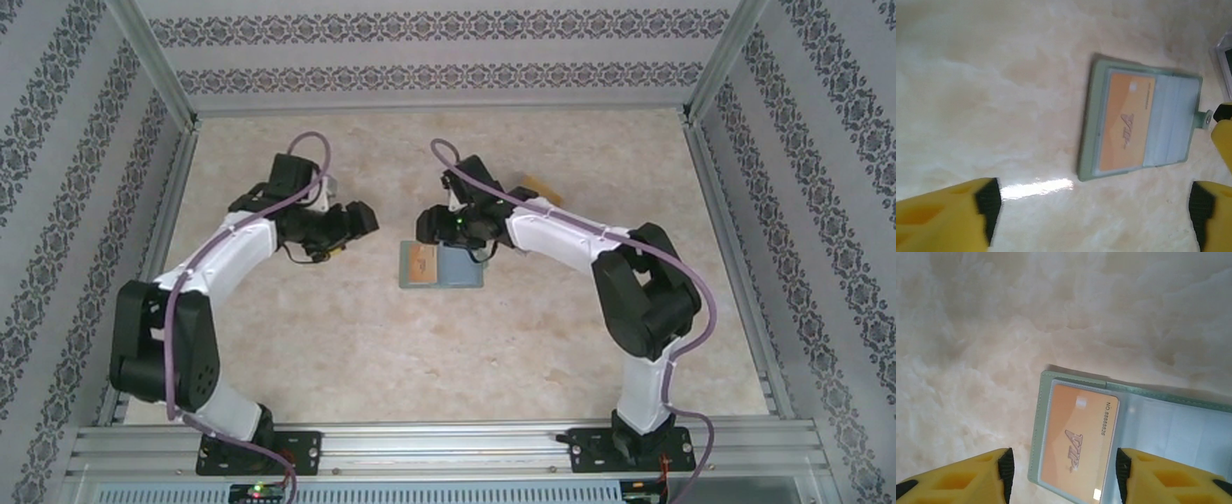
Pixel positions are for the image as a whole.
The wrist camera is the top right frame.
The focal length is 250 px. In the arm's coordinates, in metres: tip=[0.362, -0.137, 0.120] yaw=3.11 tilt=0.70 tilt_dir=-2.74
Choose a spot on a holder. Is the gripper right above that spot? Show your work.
Holder: at (1149, 126)
Going straight down, the gripper lands at: (1004, 127)
Error right in the image ≈ 0.135 m
Error up in the image ≈ -0.020 m
Image right, in the arm's axes = (cos(yaw), sin(yaw)) = (cos(3.11), sin(3.11)) = (-1.000, 0.032)
Image up, in the arm's axes = (-sin(yaw), cos(yaw)) = (-0.032, -1.000)
Move = error right × image right + error up × image up = 0.135 × (-1.000, 0.032) + (-0.020) × (-0.032, -1.000) = (-0.134, 0.024) m
Goal = tip + move = (0.362, -0.137) + (-0.134, 0.024) = (0.228, -0.113) m
Distance to move = √((-0.134)² + 0.024²) = 0.136 m
Lined up (within 0.02 m)? 0.136 ≥ 0.02, so no
